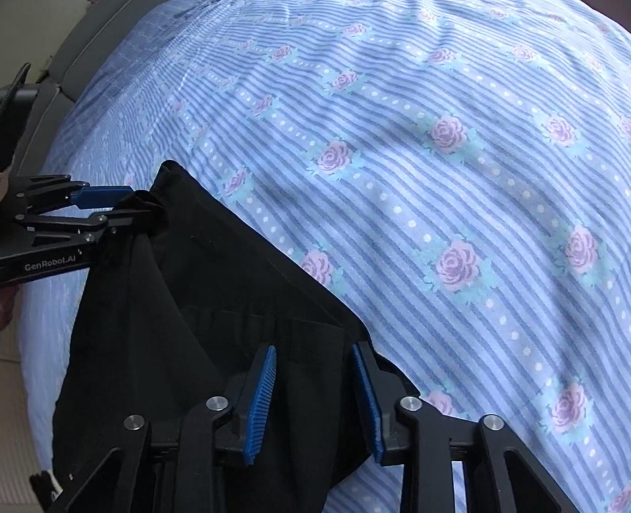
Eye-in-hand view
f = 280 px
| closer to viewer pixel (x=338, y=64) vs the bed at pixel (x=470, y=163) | the bed at pixel (x=470, y=163) |
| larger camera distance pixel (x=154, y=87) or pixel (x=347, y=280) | pixel (x=154, y=87) |
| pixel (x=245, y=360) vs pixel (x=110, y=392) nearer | pixel (x=245, y=360) |
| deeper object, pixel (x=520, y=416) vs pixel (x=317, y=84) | pixel (x=317, y=84) |
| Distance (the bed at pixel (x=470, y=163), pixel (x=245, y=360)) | 6.1 inches |
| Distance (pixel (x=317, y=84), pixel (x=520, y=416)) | 9.2 inches |
